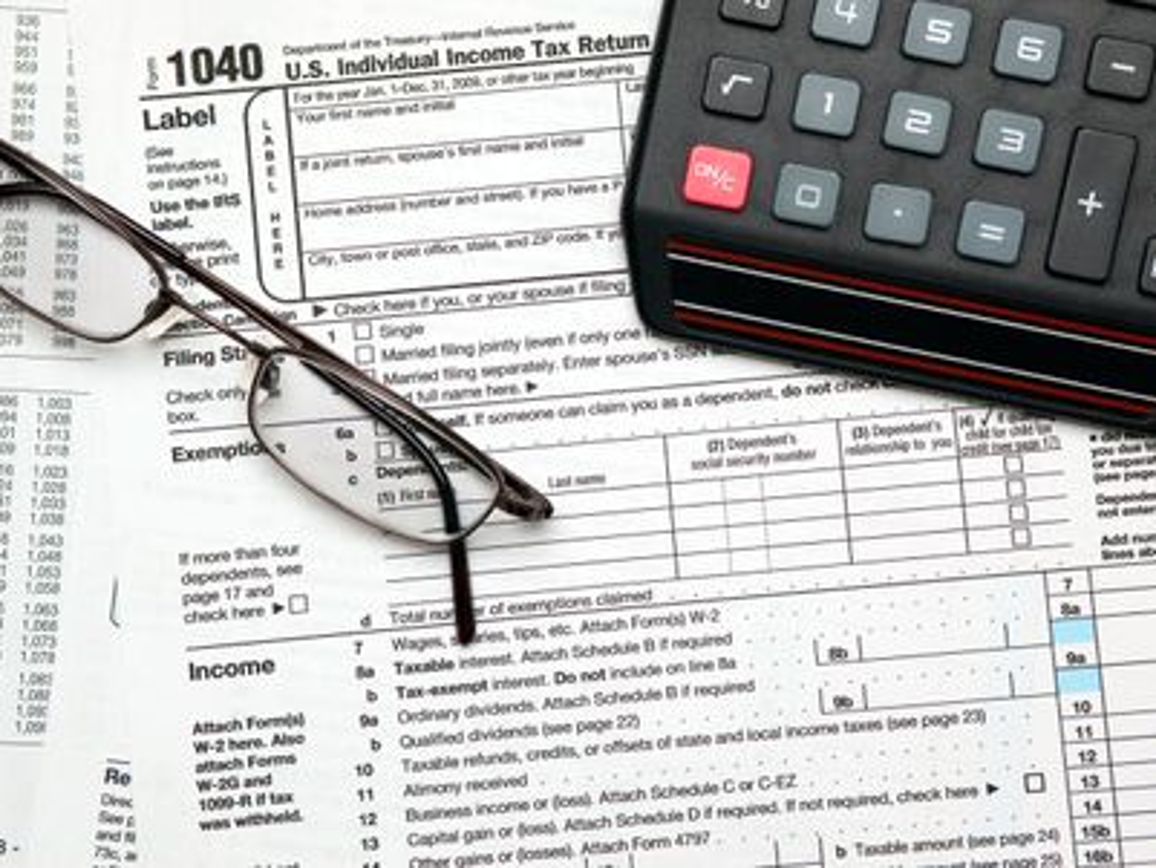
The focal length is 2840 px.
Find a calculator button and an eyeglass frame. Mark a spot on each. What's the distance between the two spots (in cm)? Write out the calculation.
Calculator button: at (1094, 206), depth ≈ 46.4 cm
Eyeglass frame: at (226, 292), depth ≈ 48.5 cm
Difference across the image ≈ 14.5 cm
Depth difference = 48.5 − 46.4 = 2.1 cm
Distance = √(difference across the image² + depth difference²) = √(14.5² + 2.1²) = 14.7 cm
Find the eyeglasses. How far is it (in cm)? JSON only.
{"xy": [286, 379], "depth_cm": 48.7}
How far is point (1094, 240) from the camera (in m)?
0.463
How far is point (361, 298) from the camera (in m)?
0.490
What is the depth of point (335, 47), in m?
0.492
